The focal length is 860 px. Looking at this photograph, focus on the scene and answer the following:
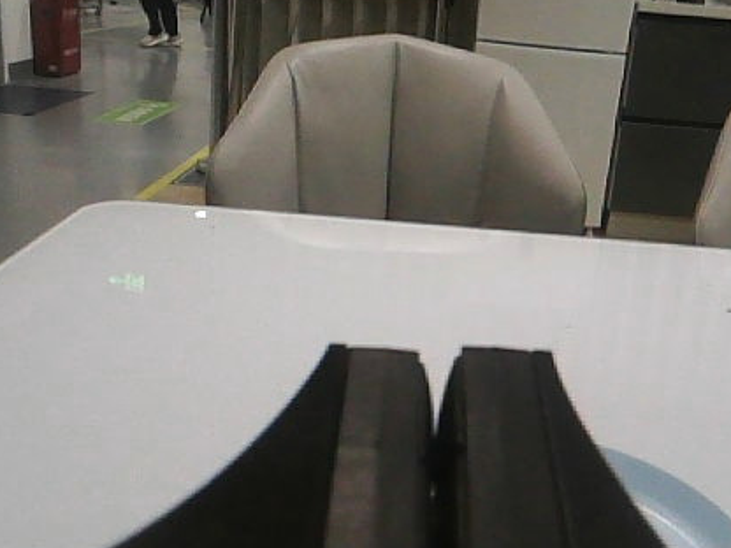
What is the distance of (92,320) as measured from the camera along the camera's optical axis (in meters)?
0.662

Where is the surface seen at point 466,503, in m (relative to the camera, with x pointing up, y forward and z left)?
(-0.022, 0.084, -0.010)

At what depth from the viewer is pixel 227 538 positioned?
0.076 metres

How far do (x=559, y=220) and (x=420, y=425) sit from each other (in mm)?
1040

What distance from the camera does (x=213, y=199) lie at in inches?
43.57

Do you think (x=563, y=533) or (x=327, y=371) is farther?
(x=327, y=371)

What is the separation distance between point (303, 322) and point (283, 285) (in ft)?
0.257

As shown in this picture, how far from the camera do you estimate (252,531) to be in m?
0.078

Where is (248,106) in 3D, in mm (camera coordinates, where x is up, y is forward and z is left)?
(224, 1155, 155)

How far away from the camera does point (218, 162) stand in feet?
3.656

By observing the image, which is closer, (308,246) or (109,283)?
(109,283)

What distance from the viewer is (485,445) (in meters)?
0.092

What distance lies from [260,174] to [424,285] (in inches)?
16.92

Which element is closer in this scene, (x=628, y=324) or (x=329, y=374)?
(x=329, y=374)

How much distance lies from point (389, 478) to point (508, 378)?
0.025 meters

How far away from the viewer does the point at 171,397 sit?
1.827 ft

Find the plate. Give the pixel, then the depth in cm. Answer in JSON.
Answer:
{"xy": [703, 547], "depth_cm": 44.1}

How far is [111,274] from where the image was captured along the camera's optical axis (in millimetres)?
752
